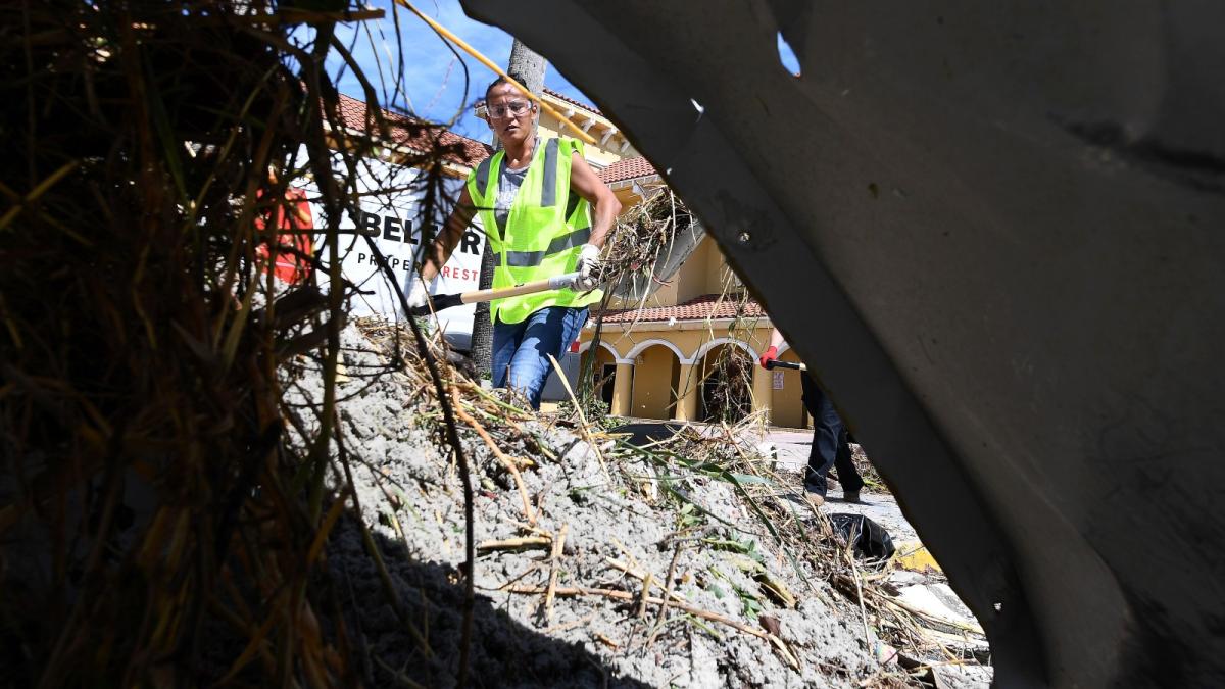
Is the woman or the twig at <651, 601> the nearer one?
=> The twig
